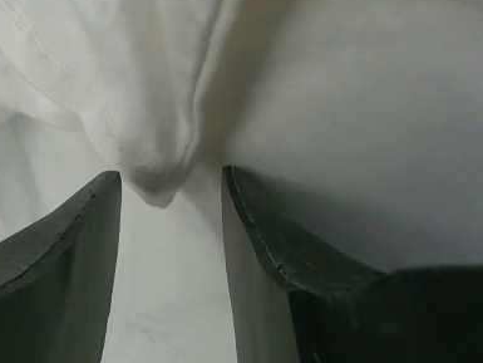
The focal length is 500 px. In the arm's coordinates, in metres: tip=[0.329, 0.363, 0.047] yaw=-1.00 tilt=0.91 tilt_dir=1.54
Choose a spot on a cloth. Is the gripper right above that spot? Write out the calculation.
Cloth: pixel (329, 1)
Going straight down, the gripper lands at: (170, 179)
Gap right in the image: about 0.044 m
Gap up in the image: about 0.057 m
Image right, in the arm's axes = (cos(yaw), sin(yaw)) = (cos(-1.00), sin(-1.00)) = (0.540, -0.841)
Image up, in the arm's axes = (-sin(yaw), cos(yaw)) = (0.841, 0.540)
Move = gap right * image right + gap up * image up = 0.044 * (0.540, -0.841) + 0.057 * (0.841, 0.540) = (0.072, -0.006) m
Goal = tip + move = (0.329, 0.363) + (0.072, -0.006) = (0.401, 0.357) m
Length of the move = sqrt(0.072^2 + (-0.006)^2) = 0.072 m
Lined up (within 0.02 m)? 0.072 >= 0.02, so no
